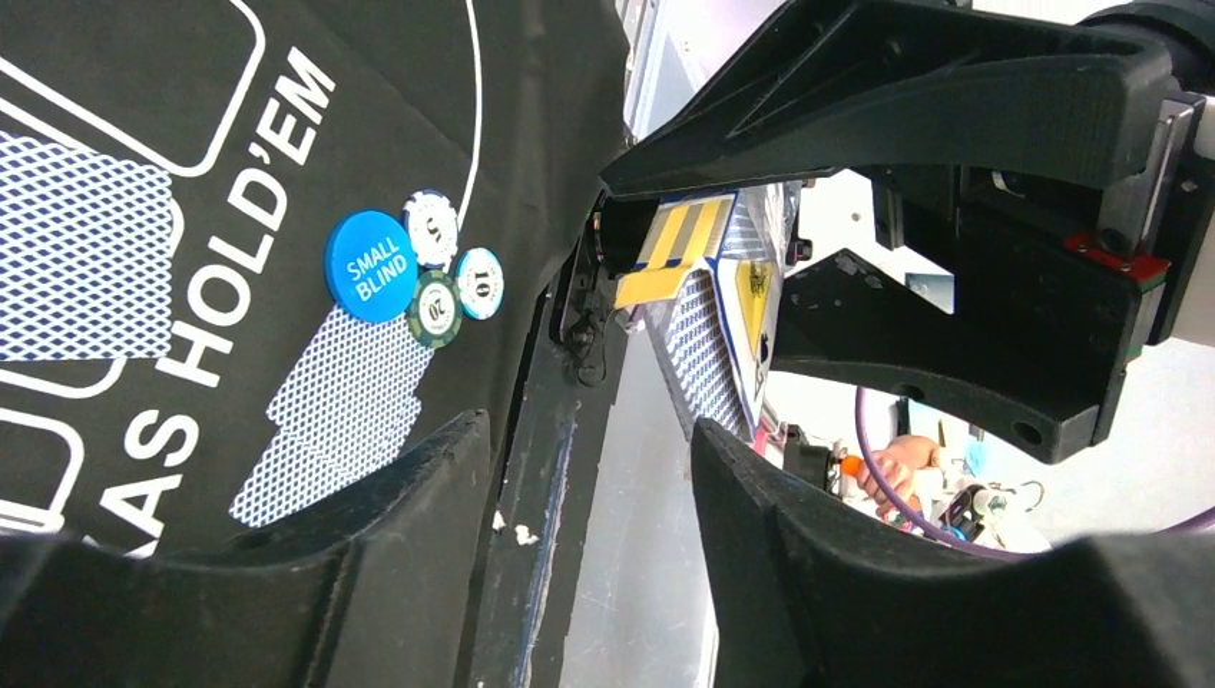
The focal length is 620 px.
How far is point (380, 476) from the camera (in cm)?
10.1
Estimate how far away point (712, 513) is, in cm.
11.5
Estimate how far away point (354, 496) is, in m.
0.09
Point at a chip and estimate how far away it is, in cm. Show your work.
Location: (436, 314)
Opposite edges: (426, 346), (446, 276)
Size in the image = √((446 - 426)² + (346 - 276)²) = 73 px
Real size ≈ 3.9 cm
Distance = focal length · real size / size in the image = 620 · 3.9 / 73 = 33.1 cm
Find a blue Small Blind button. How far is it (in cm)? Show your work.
Location: (368, 251)
Opposite edges: (371, 211), (371, 321)
Size in the image = 321 - 211 = 110 px
Real size ≈ 4.9 cm
Distance = focal length · real size / size in the image = 620 · 4.9 / 110 = 27.6 cm
